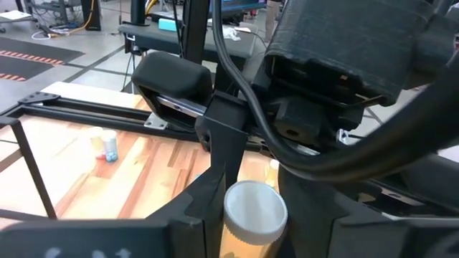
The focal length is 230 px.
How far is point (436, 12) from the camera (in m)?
0.074
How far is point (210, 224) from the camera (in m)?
0.072
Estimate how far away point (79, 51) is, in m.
2.980
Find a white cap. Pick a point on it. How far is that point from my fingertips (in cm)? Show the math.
Where the fingertips would meet: at (253, 171), depth: about 11.0 cm
White cap: at (255, 208), depth: about 9.1 cm
Ahead = object depth - fingertip depth = 9.1 - 11.0 = -1.9 cm
Right of the fingertips: about -0.1 cm
Down from the fingertips: about 1.1 cm
Distance = sqrt(ahead^2 + right^2 + down^2) = sqrt((-1.9)^2 + (-0.1)^2 + 1.1^2) = 2.2 cm
